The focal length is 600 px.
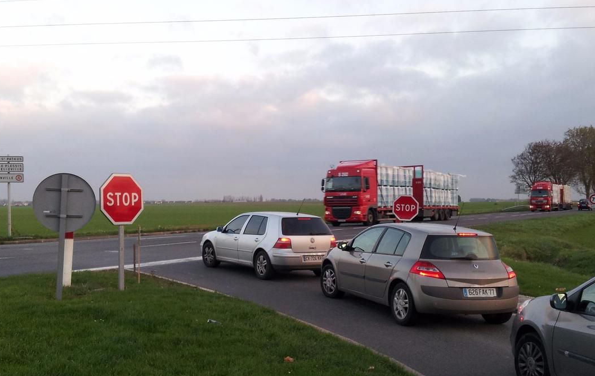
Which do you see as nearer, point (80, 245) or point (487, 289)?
point (487, 289)

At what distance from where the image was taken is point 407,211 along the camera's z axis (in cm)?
1730

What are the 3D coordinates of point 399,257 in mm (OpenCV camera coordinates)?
(1519, 1034, 8962)

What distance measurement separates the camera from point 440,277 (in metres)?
8.25

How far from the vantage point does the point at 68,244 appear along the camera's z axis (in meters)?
9.46

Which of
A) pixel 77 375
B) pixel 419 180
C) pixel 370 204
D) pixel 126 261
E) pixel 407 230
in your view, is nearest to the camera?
pixel 77 375

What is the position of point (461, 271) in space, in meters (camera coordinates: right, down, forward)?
(2.27, 1.15, 8.31)

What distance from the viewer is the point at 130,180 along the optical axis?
9.67 metres

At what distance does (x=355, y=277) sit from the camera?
10027mm

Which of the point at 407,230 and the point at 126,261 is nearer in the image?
the point at 407,230

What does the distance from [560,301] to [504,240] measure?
71.2 ft

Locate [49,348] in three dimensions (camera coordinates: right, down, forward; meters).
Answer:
(-2.32, 1.51, 5.63)

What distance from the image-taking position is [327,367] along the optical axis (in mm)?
5713

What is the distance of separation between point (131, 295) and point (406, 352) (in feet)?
13.7

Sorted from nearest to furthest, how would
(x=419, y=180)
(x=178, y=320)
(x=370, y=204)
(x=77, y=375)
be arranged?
(x=77, y=375), (x=178, y=320), (x=370, y=204), (x=419, y=180)

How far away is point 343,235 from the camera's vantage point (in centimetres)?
2711

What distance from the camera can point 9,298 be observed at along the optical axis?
8260 millimetres

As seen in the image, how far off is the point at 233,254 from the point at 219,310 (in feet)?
21.2

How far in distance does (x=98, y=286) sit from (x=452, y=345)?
19.3 ft

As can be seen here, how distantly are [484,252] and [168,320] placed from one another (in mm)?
4538

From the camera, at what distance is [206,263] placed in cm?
1557

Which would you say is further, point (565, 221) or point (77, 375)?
point (565, 221)

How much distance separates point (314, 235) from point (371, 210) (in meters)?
22.4
